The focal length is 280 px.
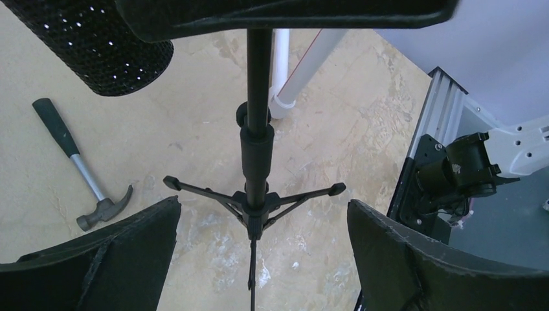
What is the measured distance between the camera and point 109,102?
0.363 m

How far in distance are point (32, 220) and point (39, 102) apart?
5.34 inches

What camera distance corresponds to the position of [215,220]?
14.29 inches

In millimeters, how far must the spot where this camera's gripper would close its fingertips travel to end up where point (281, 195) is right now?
262

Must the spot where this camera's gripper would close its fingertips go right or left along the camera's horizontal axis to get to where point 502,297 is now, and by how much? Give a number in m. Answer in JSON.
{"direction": "right", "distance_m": 0.048}

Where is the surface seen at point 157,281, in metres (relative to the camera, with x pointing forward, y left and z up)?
(0.118, 0.052, -0.053)

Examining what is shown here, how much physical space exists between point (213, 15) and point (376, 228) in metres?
0.090

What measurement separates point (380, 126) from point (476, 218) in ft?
0.842

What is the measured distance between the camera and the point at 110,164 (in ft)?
1.113

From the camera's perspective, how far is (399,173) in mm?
505

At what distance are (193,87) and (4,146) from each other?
0.227 meters

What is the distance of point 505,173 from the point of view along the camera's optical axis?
356mm

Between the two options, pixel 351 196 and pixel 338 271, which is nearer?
pixel 338 271

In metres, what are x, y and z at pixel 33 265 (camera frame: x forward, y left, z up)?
(0.062, 0.055, -0.024)

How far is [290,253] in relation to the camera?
1.263 ft

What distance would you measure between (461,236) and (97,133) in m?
0.606

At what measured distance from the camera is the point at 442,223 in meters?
0.492

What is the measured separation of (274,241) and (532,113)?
0.655 metres

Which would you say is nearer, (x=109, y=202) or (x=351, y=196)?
(x=109, y=202)

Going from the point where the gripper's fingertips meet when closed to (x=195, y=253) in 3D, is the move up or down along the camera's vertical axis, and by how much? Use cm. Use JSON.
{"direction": "down", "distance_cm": 9.4}

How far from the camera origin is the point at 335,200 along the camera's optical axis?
43.9cm

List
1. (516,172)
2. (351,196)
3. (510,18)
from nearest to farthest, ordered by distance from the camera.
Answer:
(516,172)
(351,196)
(510,18)

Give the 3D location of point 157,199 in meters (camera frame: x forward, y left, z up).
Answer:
(0.346, 0.151, -0.052)

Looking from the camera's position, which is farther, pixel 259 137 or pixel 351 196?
pixel 351 196

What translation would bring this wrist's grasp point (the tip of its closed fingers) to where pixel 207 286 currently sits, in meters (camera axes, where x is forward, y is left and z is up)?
(0.187, 0.079, -0.131)

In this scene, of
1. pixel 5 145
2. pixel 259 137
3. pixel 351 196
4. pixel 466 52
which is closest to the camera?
pixel 259 137

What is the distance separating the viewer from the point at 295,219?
0.404 m
